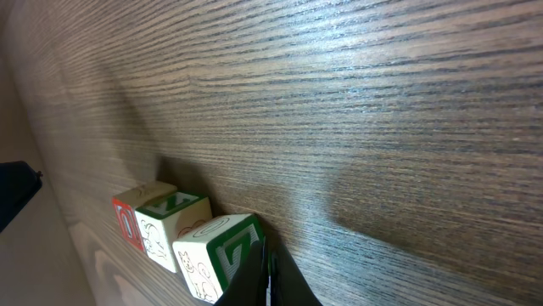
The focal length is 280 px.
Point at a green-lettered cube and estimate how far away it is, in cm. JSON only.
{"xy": [212, 249], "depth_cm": 11.1}
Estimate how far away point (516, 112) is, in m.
0.060
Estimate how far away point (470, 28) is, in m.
0.061
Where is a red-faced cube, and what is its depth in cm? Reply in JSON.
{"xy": [151, 192], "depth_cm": 16.7}
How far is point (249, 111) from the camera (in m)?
0.113
